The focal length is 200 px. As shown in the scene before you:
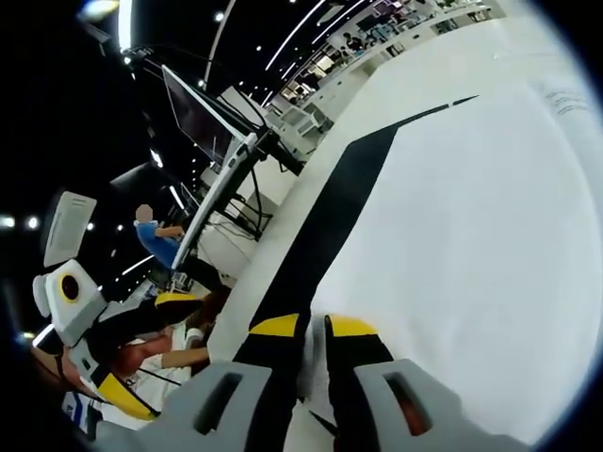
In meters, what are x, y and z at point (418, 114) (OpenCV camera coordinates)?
(0.140, -0.149, 0.196)

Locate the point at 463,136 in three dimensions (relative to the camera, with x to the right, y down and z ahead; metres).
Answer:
(0.132, -0.081, 0.119)

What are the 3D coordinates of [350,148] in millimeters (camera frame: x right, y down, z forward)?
(66, -133, 298)

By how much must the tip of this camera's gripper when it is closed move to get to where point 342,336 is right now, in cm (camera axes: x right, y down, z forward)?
(1.1, -1.4, -4.5)

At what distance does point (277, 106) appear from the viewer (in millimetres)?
4383

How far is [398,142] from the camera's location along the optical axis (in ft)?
0.649

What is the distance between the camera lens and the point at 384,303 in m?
0.108

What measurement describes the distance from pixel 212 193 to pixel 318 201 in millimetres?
168

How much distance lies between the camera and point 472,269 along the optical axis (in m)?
0.074

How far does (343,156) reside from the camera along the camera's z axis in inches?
11.73

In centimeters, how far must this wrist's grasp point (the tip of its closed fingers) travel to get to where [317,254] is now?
8.2

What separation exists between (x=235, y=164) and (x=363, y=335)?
0.956ft

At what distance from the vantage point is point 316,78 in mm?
3830

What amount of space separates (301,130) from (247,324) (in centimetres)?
318.8

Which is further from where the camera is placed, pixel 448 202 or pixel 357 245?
pixel 357 245

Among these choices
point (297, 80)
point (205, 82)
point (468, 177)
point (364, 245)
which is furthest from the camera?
point (297, 80)

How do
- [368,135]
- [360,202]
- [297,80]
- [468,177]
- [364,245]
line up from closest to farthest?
1. [468,177]
2. [364,245]
3. [360,202]
4. [368,135]
5. [297,80]

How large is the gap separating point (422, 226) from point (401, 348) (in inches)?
3.06

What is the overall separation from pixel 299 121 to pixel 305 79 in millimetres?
2254

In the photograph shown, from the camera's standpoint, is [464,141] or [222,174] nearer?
[464,141]

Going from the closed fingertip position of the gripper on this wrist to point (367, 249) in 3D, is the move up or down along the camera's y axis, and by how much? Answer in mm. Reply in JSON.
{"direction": "up", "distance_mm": 48}

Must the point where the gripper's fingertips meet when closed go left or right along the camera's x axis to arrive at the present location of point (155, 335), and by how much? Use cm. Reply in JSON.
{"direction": "left", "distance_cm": 15.7}

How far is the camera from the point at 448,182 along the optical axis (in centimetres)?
11.5

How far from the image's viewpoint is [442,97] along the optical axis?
17.3 cm

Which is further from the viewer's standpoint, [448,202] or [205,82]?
[205,82]

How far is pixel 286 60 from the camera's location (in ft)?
12.208

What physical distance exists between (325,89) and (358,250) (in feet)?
9.143
